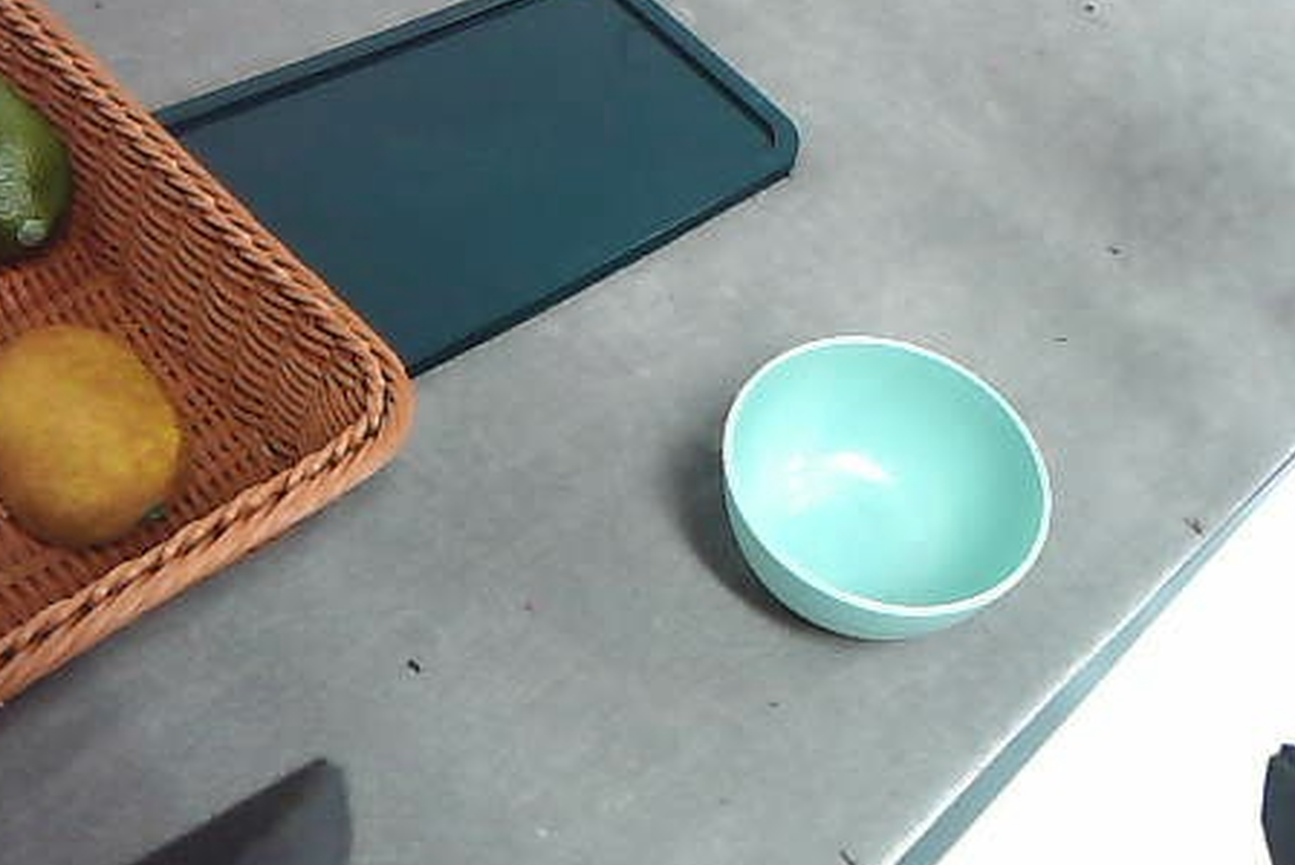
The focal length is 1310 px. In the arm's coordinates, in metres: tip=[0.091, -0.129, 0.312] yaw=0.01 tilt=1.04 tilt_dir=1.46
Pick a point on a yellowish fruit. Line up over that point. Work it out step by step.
Yellowish fruit: at (67, 429)
Going straight down, the gripper lands: below the picture
Error right in the picture ≈ -0.182 m
Error up in the picture ≈ 0.202 m
Picture right, in the arm's axes = (cos(yaw), sin(yaw)) = (cos(0.01), sin(0.01)) = (1.000, 0.010)
Picture up, in the arm's axes = (-sin(yaw), cos(yaw)) = (-0.010, 1.000)
Move = error right * picture right + error up * picture up = -0.182 * (1.000, 0.010) + 0.202 * (-0.010, 1.000) = (-0.184, 0.200) m
New position = tip + move = (0.091, -0.129) + (-0.184, 0.200) = (-0.093, 0.071) m
Length of the move = sqrt((-0.184)^2 + 0.200^2) = 0.272 m
Already lined up (within 0.02 m)? 0.272 >= 0.02, so no
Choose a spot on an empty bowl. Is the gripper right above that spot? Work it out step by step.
Empty bowl: at (883, 490)
Going straight down, the gripper lands: below the picture
Error right in the picture ≈ 0.084 m
Error up in the picture ≈ 0.262 m
Picture right, in the arm's axes = (cos(yaw), sin(yaw)) = (cos(0.01), sin(0.01)) = (1.000, 0.010)
Picture up, in the arm's axes = (-sin(yaw), cos(yaw)) = (-0.010, 1.000)
Move = error right * picture right + error up * picture up = 0.084 * (1.000, 0.010) + 0.262 * (-0.010, 1.000) = (0.081, 0.263) m
New position = tip + move = (0.091, -0.129) + (0.081, 0.263) = (0.172, 0.134) m
Length of the move = sqrt(0.081^2 + 0.263^2) = 0.275 m
Lined up (within 0.02 m)? 0.275 >= 0.02, so no
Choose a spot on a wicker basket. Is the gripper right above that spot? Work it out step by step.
Wicker basket: at (302, 357)
Going straight down, the gripper lands: below the picture
Error right in the picture ≈ -0.127 m
Error up in the picture ≈ 0.247 m
Picture right, in the arm's axes = (cos(yaw), sin(yaw)) = (cos(0.01), sin(0.01)) = (1.000, 0.010)
Picture up, in the arm's axes = (-sin(yaw), cos(yaw)) = (-0.010, 1.000)
Move = error right * picture right + error up * picture up = -0.127 * (1.000, 0.010) + 0.247 * (-0.010, 1.000) = (-0.129, 0.246) m
New position = tip + move = (0.091, -0.129) + (-0.129, 0.246) = (-0.038, 0.117) m
Length of the move = sqrt((-0.129)^2 + 0.246^2) = 0.278 m
Lined up (within 0.02 m)? 0.278 >= 0.02, so no
